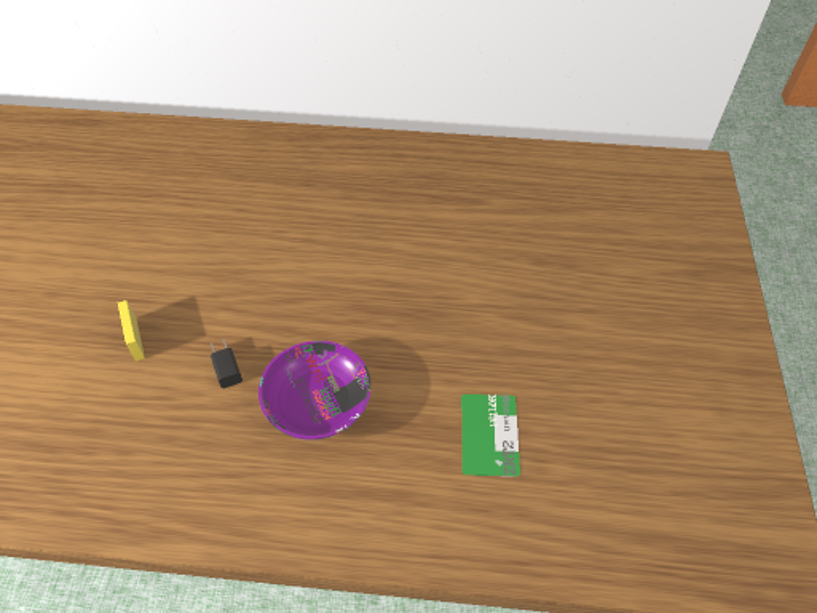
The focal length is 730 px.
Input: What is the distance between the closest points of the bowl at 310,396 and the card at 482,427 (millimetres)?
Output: 92
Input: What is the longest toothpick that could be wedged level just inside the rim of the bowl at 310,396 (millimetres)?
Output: 104
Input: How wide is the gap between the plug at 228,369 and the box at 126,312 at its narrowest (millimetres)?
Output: 70
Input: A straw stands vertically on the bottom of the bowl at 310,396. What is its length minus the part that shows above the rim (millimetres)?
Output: 22
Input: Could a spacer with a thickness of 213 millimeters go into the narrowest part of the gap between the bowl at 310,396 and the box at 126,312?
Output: No.
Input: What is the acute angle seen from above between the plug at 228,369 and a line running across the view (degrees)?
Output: 67
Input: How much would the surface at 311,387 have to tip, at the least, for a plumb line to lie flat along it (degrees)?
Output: 90
